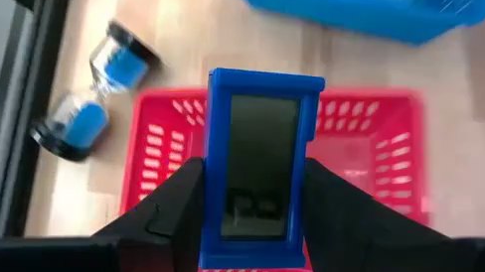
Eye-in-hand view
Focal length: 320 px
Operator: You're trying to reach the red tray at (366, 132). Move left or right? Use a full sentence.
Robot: The red tray at (366, 132) lies to the gripper's right.
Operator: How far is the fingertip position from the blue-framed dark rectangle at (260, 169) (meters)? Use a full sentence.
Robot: The distance from the fingertips to the blue-framed dark rectangle at (260, 169) is 0.006m.
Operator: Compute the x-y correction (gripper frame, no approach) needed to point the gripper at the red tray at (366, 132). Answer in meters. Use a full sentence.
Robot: The alignment correction needed for the red tray at (366, 132) in the end effector's frame is 0.108m right and 0.047m down.
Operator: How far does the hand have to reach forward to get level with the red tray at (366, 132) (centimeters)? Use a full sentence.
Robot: Ignoring sideways offset, the red tray at (366, 132) is ahead of the fingertips along the gripper's axis by 14.3cm.
